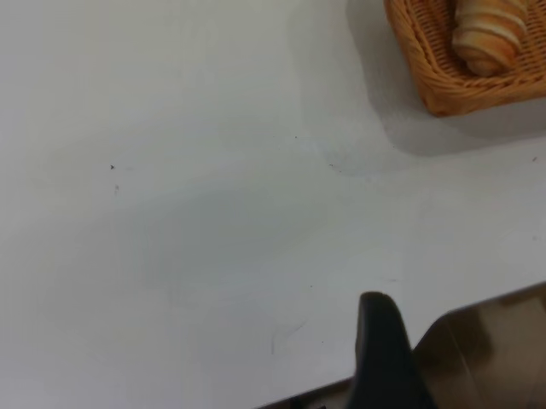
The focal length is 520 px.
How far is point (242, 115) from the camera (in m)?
0.483
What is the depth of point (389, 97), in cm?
49.0
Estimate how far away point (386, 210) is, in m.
0.448
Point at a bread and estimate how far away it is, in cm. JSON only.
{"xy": [490, 31], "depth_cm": 45.0}
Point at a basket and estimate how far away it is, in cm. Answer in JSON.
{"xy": [450, 89], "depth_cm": 38.6}
